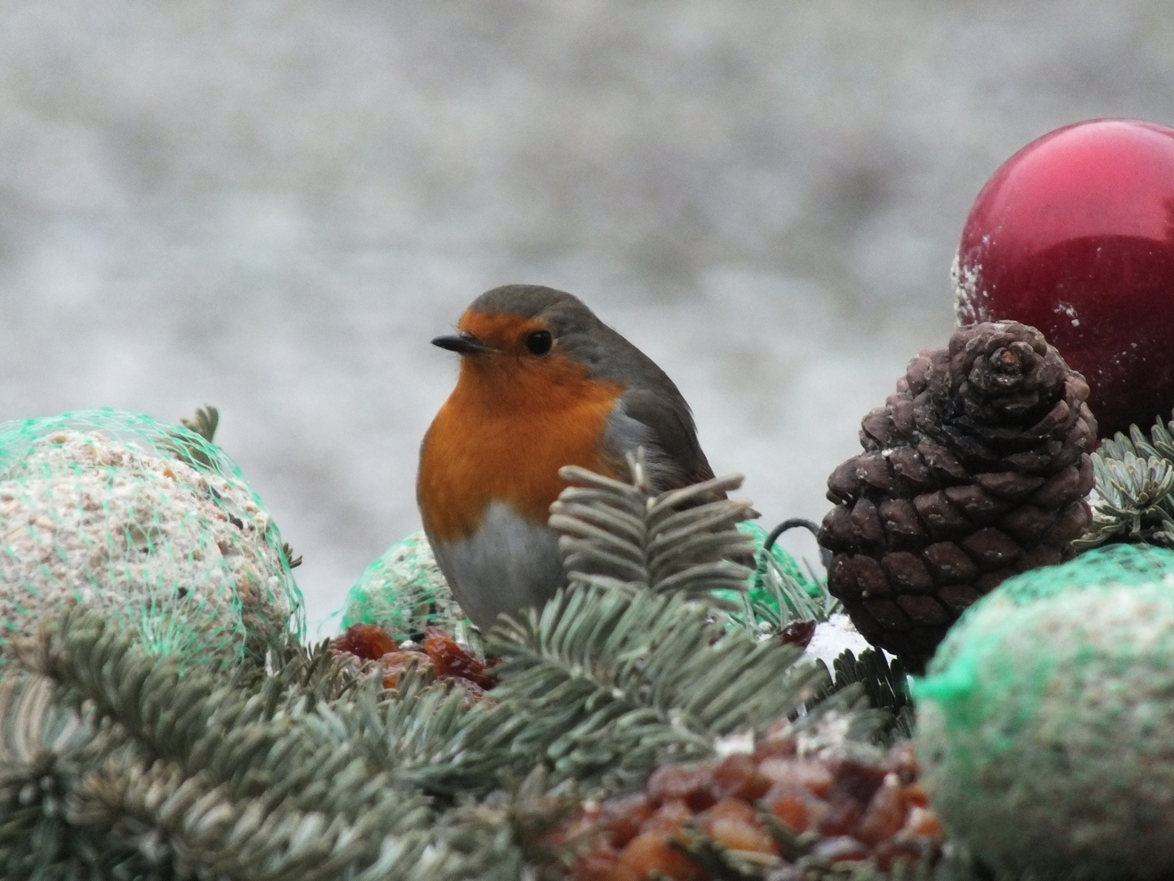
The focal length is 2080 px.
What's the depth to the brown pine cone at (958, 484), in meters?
roughly 0.402 m
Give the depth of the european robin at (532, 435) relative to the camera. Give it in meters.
roughly 0.511 m
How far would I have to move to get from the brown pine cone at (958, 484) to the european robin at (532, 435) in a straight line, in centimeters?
roughly 13.9 cm
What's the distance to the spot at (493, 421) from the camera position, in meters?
roughly 0.516 m
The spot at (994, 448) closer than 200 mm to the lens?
no
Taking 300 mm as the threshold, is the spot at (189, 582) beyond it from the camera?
yes
